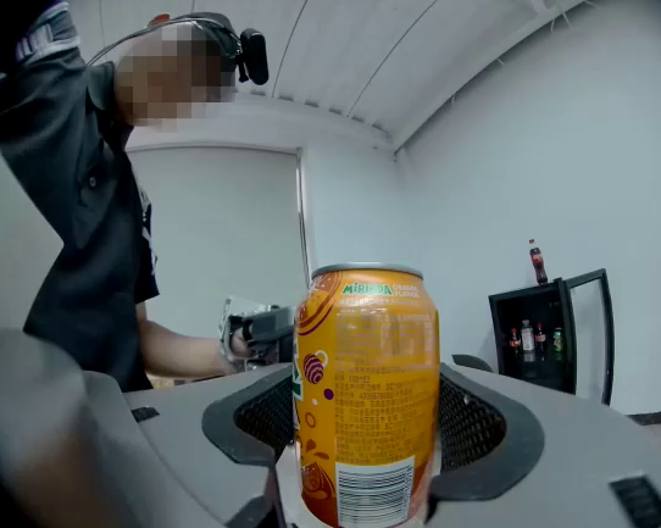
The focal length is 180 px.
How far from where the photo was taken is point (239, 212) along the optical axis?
49.31 inches

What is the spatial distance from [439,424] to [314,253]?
3.873 feet

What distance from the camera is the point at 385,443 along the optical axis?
0.055 m

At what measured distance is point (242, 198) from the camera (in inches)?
50.48

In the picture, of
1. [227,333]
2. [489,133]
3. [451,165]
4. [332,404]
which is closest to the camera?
[332,404]

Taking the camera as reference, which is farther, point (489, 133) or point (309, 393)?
point (489, 133)

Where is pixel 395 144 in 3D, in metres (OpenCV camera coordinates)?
(0.662, -1.302, 1.722)

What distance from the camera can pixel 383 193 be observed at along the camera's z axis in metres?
1.574

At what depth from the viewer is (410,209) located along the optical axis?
1656mm

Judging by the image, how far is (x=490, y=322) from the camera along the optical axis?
983 millimetres

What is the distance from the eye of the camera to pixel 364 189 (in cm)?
149.7

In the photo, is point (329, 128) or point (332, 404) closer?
point (332, 404)

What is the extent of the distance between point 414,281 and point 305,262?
1250mm

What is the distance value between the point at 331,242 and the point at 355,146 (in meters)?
1.094

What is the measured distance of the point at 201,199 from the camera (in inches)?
46.44

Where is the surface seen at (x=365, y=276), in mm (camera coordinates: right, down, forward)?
(16, 5, 82)

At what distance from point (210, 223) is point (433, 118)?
2.163 meters

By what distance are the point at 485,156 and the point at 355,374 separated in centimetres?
171.7

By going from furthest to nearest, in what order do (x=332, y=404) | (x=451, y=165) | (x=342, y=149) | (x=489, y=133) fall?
(x=342, y=149) → (x=451, y=165) → (x=489, y=133) → (x=332, y=404)

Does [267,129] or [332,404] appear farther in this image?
[267,129]

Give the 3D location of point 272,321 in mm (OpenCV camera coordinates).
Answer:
(-69, 67, 210)

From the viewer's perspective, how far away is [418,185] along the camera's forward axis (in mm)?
1606

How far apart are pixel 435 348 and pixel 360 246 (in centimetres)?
125.2
